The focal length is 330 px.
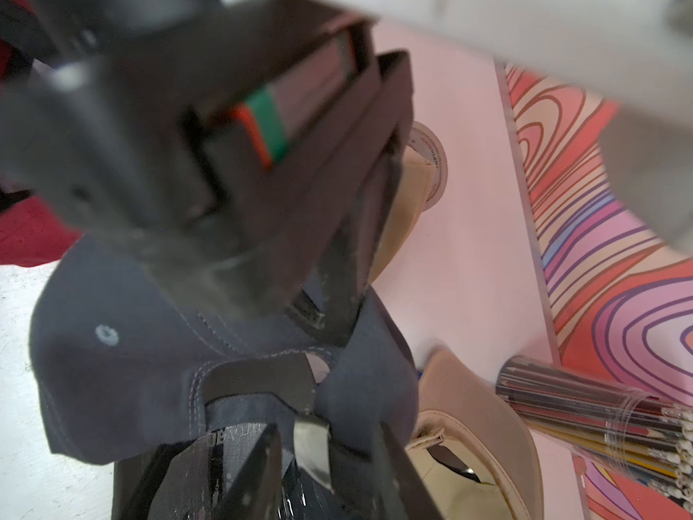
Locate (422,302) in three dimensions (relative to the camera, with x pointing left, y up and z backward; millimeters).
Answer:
(-96, -50, -424)

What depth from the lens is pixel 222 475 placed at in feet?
1.08

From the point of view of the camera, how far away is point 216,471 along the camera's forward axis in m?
0.32

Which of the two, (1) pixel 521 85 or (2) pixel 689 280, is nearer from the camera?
(2) pixel 689 280

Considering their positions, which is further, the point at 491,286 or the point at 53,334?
the point at 491,286

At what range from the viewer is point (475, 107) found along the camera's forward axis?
464 millimetres

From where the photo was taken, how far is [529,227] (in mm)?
503

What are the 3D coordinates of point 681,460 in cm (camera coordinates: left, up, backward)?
(-28.2, -15.8, -29.3)

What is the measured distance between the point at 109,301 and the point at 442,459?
404 millimetres

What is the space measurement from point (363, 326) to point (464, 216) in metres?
0.39

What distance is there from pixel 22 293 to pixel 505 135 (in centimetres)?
58.7

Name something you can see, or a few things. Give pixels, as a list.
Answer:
- dark grey fabric baseball cap (132, 367)

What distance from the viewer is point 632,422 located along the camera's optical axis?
324 mm

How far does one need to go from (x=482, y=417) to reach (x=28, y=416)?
0.46 metres

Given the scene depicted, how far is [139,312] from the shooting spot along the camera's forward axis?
11.5 centimetres

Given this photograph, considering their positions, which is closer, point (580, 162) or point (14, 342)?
point (14, 342)

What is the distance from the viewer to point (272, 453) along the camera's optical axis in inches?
3.11

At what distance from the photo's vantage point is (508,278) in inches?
18.90
